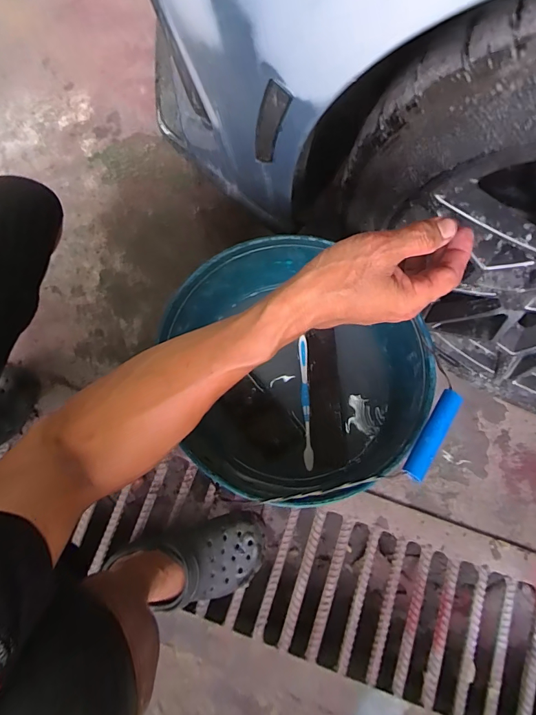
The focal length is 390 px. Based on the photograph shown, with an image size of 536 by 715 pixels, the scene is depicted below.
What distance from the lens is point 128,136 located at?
894 millimetres

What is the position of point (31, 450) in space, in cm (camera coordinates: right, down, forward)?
(-18.1, 6.9, 32.1)

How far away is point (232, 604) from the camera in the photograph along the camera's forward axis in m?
0.697

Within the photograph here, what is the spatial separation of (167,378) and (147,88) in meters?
0.933

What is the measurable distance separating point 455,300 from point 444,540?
1.359 feet

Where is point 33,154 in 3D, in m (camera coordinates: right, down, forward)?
(-0.541, -0.475, 0.903)

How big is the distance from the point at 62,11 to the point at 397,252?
1249 millimetres

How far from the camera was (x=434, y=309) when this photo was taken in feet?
2.034

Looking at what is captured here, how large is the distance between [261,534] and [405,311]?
1.651 feet

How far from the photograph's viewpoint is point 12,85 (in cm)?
95.0

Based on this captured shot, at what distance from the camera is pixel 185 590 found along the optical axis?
631mm

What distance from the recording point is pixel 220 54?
36.6 centimetres

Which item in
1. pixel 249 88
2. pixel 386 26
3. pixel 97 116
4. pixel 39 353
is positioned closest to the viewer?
pixel 386 26

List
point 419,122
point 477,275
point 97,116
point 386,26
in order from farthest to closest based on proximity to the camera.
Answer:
point 97,116
point 477,275
point 419,122
point 386,26

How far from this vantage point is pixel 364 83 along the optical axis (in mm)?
565

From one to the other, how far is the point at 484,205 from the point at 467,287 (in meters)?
0.155

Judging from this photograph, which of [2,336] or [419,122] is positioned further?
[2,336]

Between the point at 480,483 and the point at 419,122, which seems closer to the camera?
the point at 419,122

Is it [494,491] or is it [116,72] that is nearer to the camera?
[494,491]

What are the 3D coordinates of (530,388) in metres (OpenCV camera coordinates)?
(0.445, 0.049, 0.645)

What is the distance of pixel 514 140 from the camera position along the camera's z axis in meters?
0.273

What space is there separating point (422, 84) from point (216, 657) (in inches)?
32.79

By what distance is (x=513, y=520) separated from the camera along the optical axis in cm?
69.4
